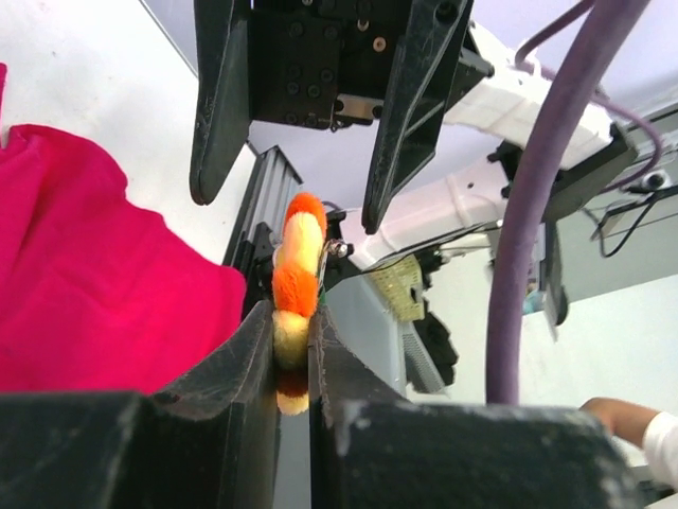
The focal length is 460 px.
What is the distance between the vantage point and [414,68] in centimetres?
16.2

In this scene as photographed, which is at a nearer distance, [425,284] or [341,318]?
[341,318]

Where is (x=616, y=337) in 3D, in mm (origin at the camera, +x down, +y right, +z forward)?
(415, 1378, 2351)

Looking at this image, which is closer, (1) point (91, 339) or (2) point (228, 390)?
(2) point (228, 390)

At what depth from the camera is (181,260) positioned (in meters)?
0.49

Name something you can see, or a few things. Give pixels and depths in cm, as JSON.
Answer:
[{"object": "brooch", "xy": [297, 278], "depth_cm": 12.0}]

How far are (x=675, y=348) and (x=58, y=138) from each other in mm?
2640

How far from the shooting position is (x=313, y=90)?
211 millimetres

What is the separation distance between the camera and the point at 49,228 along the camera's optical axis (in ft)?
1.12

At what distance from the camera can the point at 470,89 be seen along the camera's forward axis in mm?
325

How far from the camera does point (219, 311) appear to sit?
519mm

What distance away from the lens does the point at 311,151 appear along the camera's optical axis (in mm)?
842

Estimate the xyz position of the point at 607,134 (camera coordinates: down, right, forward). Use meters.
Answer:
(-0.107, 0.238, 0.420)

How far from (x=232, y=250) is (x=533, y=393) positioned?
7.291ft

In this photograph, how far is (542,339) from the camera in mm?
2495

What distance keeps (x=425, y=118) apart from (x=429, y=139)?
19 mm

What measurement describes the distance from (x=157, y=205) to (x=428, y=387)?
1.11m

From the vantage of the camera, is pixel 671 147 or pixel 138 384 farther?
pixel 671 147
